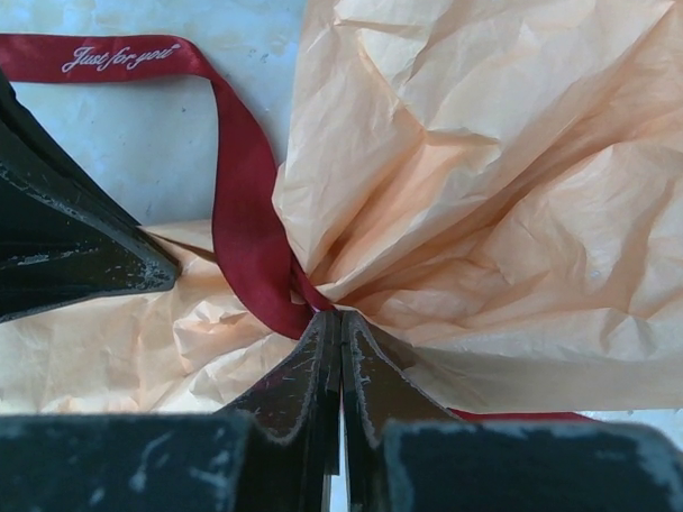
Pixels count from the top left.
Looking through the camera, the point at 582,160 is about 6.1 in away.
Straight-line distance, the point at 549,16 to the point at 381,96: 2.1 in.
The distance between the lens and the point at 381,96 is 5.5 in.
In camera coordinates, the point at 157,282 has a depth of 7.5 in.
